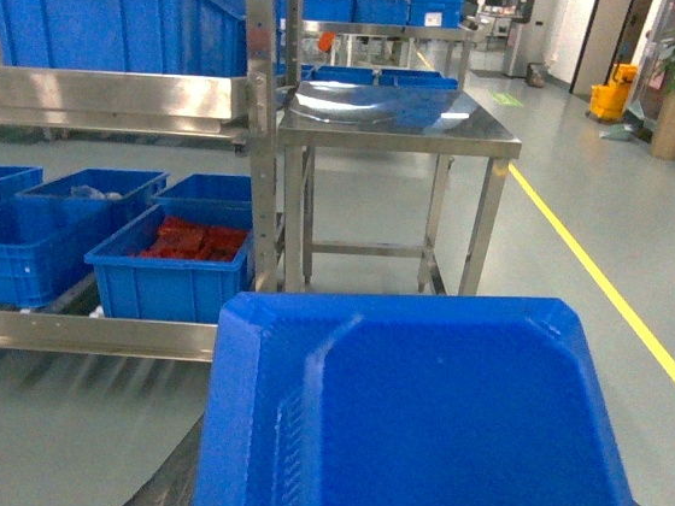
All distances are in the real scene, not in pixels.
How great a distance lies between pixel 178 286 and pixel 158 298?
6.4 cm

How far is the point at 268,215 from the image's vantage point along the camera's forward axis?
1.140 m

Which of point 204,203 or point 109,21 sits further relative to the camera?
point 204,203

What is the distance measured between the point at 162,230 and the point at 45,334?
18.20 inches

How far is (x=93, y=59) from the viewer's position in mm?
868

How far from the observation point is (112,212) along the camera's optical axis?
1.519 m

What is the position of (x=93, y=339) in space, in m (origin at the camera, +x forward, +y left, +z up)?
(1.171, 0.596, -0.212)

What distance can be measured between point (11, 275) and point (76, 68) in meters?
0.581

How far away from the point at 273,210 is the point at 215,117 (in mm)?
287

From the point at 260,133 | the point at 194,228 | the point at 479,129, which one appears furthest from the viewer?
the point at 194,228

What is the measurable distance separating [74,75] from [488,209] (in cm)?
92.6

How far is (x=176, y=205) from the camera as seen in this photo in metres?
1.564

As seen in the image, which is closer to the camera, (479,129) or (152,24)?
(152,24)

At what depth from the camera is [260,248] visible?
1195 millimetres

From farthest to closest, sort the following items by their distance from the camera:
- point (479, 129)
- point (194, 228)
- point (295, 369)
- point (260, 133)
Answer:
point (194, 228), point (479, 129), point (260, 133), point (295, 369)

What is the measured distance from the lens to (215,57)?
105.6cm

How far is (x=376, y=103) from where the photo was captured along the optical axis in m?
1.433

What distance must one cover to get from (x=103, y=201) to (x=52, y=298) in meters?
0.424

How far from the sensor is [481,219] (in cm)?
121.6

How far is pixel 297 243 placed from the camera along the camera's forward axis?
126.6 cm

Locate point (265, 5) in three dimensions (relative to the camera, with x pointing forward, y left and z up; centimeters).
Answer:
(93.4, 13.5, 46.7)

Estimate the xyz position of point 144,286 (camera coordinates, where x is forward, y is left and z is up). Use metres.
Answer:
(1.139, 0.456, -0.079)

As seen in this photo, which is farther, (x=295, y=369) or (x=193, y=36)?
(x=193, y=36)
